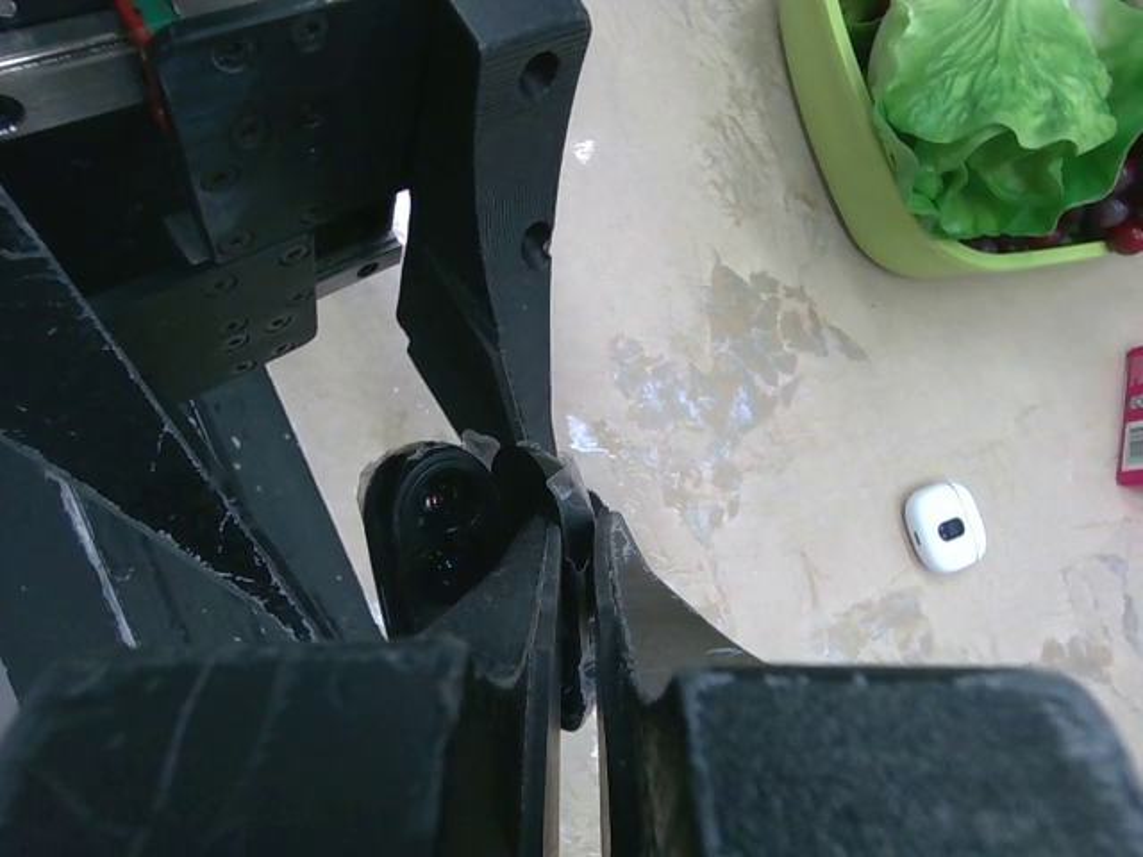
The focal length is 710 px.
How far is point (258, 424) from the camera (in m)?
0.357
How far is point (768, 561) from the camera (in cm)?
41.5
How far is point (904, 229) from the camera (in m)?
0.395
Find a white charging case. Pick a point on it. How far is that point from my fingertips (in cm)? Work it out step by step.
Where the fingertips would meet: at (578, 523), depth ≈ 14.9 cm
White charging case: at (942, 513), depth ≈ 42.4 cm
Forward = object depth − fingertip depth = 42.4 − 14.9 = 27.5 cm
Right of the fingertips ≈ 21.8 cm
Down from the fingertips ≈ 2.7 cm
Total distance = √(forward² + right² + down²) = √(27.5² + 21.8² + 2.7²) = 35.2 cm
